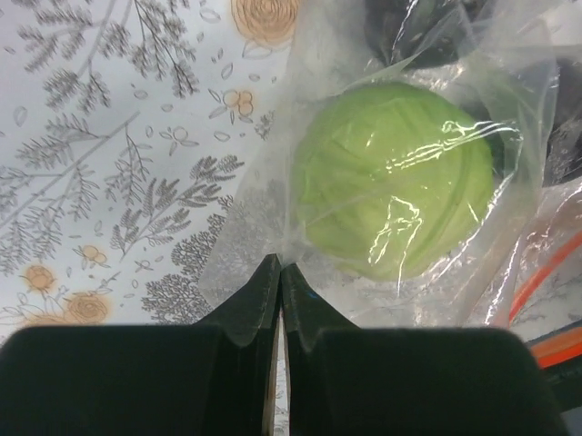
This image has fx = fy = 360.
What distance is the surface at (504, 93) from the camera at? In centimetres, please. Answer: 20.7cm, roughly.
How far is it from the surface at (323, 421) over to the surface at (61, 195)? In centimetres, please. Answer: My estimate is 23.6cm.
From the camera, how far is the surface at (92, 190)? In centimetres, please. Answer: Estimated at 22.1cm.
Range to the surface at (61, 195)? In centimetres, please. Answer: 22.1cm.
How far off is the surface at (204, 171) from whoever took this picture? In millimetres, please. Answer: The camera is 220mm from the surface at (204, 171).
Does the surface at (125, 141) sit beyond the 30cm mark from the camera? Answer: No.
